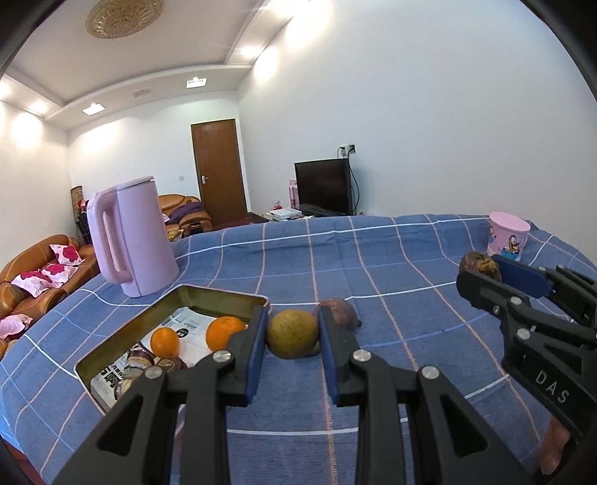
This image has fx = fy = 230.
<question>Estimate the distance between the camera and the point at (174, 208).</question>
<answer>330.2 centimetres</answer>
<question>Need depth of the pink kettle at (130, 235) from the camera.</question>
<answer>32.6 centimetres</answer>
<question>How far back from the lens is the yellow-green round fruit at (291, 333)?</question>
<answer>10.0 centimetres</answer>
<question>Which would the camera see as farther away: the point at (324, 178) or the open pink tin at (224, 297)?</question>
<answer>the point at (324, 178)</answer>
